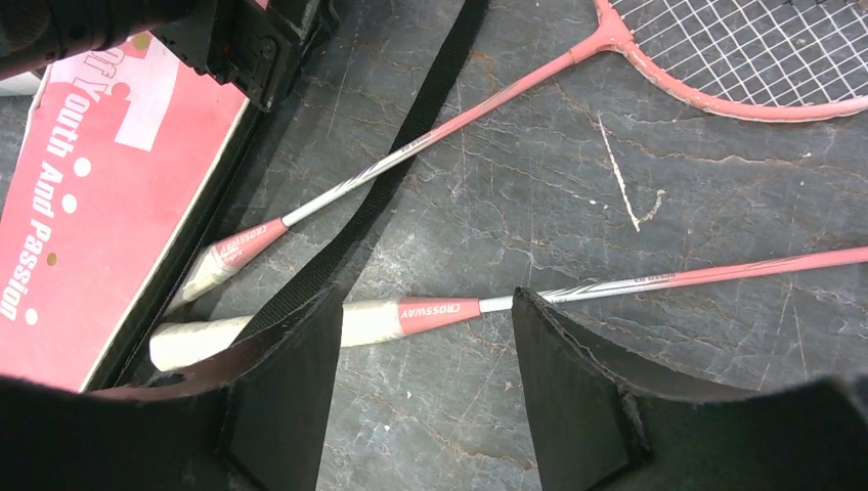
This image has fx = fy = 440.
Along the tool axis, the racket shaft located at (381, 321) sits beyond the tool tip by 4.1 cm.
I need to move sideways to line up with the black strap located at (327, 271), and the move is 6.4 cm left.
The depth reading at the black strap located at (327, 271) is 27.8 cm.
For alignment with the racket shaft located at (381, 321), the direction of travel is left.
